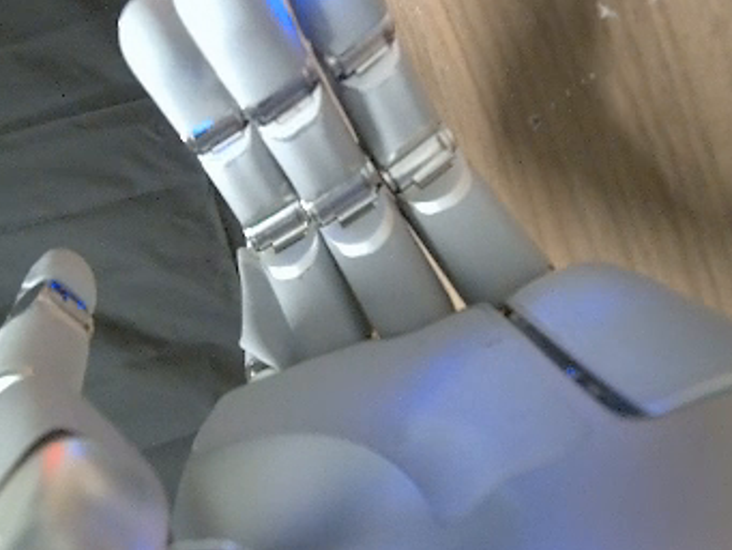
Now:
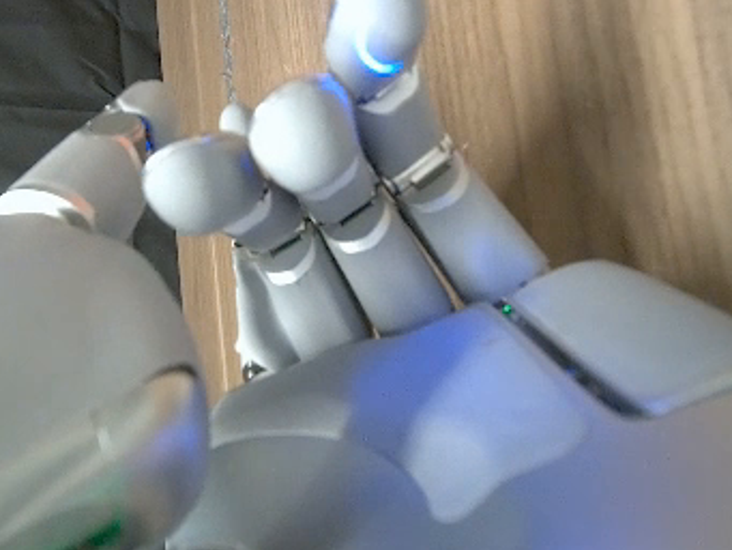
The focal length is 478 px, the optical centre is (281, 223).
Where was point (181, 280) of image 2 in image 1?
hidden
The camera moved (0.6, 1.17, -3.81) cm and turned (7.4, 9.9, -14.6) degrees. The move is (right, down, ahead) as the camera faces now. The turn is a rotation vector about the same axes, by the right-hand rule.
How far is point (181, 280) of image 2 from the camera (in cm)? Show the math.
In image 1: hidden, so can't triangulate
Estimated depth: about 61.9 cm
